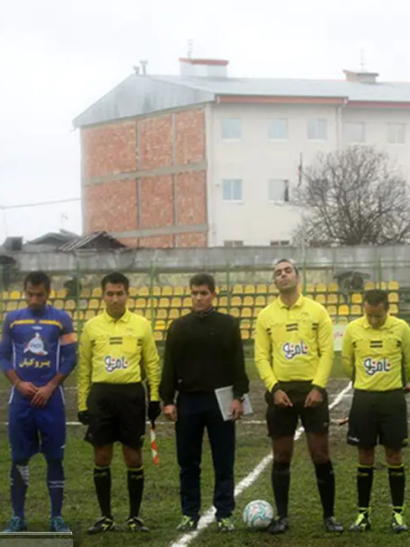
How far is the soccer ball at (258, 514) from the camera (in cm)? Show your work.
Opposite edges: (241, 514), (274, 514)
Physical size: about 27.0 cm
Size in the image = 274 - 241 = 33 px
Focal length: about 1240 px
Depth = focal length * physical size / size in the image = 1240 * 27.0 / 33 = 1014.5 cm
